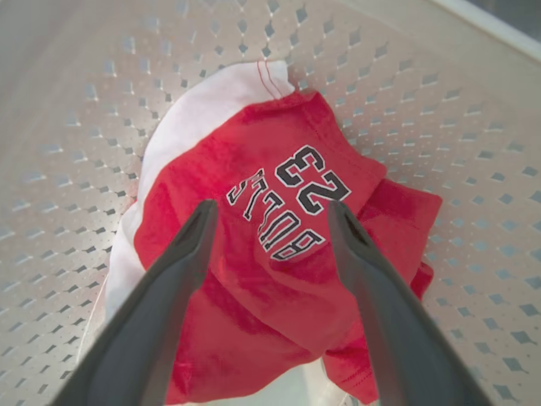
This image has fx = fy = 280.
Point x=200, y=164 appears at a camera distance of 5.8 inches.
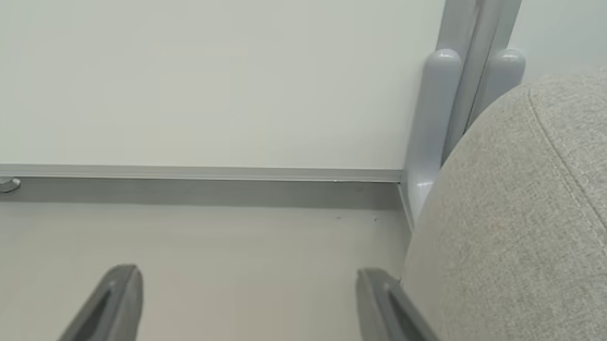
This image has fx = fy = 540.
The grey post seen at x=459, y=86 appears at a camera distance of 24.4 inches.
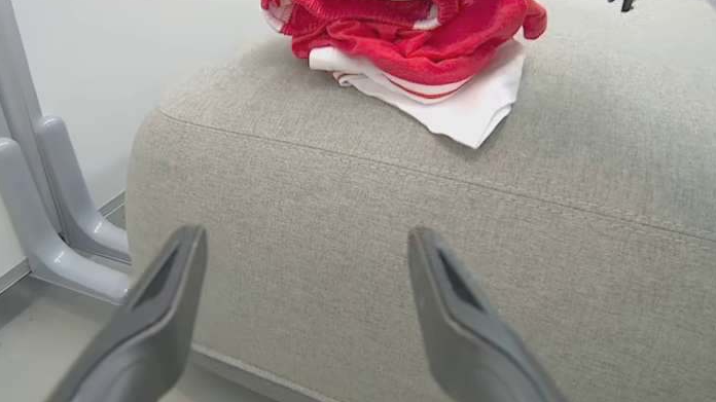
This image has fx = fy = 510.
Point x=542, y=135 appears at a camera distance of 12.9 inches.
